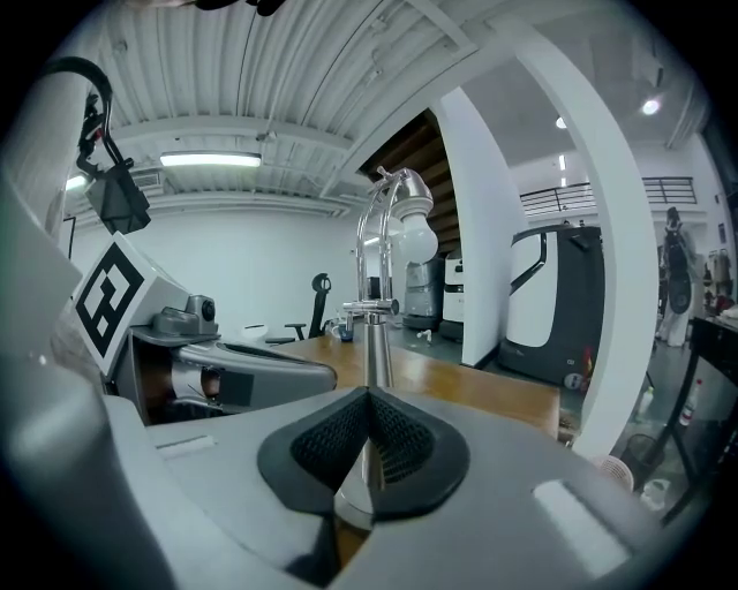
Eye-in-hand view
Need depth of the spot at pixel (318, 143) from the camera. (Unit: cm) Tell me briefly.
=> The spot at pixel (318, 143) sits 151 cm from the camera.
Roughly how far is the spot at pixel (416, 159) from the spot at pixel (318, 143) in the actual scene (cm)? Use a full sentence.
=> The distance of the spot at pixel (416, 159) from the spot at pixel (318, 143) is about 115 cm.
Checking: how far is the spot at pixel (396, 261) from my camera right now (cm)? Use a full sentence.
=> Relative to the camera, the spot at pixel (396, 261) sits at a depth of 401 cm.
